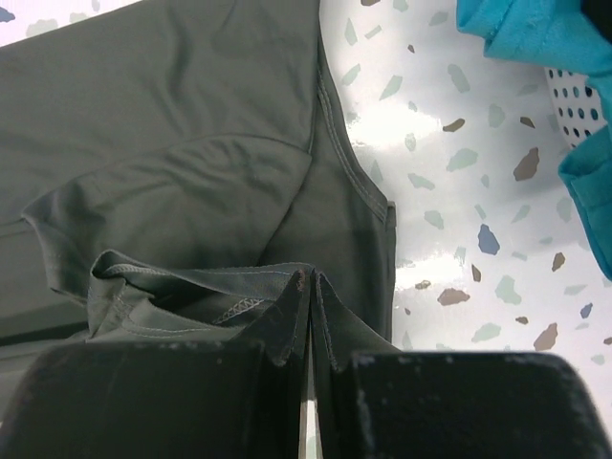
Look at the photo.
is the spot at x=533, y=39 behind the grey shirt near x=191, y=143 depth-wise
A) No
B) Yes

A)

How far back from the lens is the spot at x=494, y=196?
A) 10cm
B) 24cm
C) 15cm

B)

How far does the camera sit from the spot at x=535, y=104?
A) 35cm
B) 23cm

B)

please estimate depth for the spot at x=34, y=142
A) 16cm
B) 6cm
C) 25cm
D) 10cm

C)

If I'm looking through this camera, how far away is the spot at x=446, y=324?
A) 26cm
B) 12cm
C) 5cm

A)

Distance between the grey shirt near x=191, y=143 and the spot at x=535, y=104 please
A) 46cm
B) 22cm

B)

please estimate depth for the spot at x=480, y=178
A) 45cm
B) 24cm

B)

What's the 3D distance the spot at x=533, y=39 to the spot at x=480, y=178?
A) 2cm
B) 6cm
C) 3cm
D) 11cm

D)

